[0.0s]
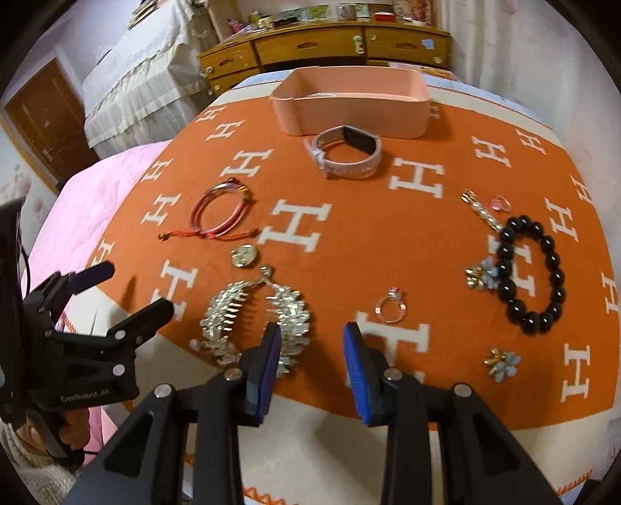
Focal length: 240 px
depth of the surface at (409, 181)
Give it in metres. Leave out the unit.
0.181
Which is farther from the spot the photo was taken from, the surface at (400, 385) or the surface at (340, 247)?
surface at (340, 247)
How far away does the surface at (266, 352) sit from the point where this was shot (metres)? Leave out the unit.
0.092
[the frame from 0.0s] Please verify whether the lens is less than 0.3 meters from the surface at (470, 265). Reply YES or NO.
YES
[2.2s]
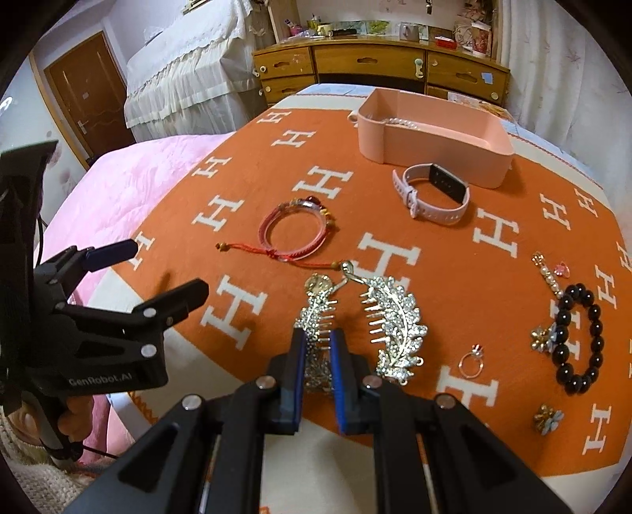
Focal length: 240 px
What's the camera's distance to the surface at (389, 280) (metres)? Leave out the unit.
0.125
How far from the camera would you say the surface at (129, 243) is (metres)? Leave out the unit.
0.170
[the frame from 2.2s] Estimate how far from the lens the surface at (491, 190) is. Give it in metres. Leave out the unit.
0.195
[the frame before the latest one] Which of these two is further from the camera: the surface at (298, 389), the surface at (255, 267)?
surface at (255, 267)
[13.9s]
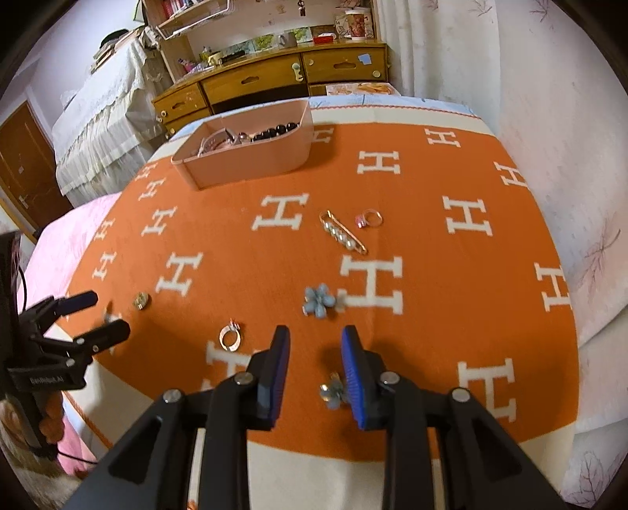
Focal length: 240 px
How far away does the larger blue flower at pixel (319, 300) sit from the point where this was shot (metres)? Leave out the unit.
0.154
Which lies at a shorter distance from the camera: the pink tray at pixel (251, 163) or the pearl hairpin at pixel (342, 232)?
pearl hairpin
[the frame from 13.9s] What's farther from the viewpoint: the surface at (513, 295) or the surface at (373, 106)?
surface at (373, 106)
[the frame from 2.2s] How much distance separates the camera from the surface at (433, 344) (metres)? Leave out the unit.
0.136
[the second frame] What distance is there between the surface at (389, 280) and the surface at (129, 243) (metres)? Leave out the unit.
0.216
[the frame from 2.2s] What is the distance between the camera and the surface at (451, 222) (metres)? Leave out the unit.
0.178
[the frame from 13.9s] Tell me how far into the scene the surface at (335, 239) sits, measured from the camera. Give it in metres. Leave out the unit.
0.191
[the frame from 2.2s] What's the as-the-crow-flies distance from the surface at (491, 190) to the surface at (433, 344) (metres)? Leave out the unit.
0.182
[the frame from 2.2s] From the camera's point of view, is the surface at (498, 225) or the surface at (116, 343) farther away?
surface at (498, 225)
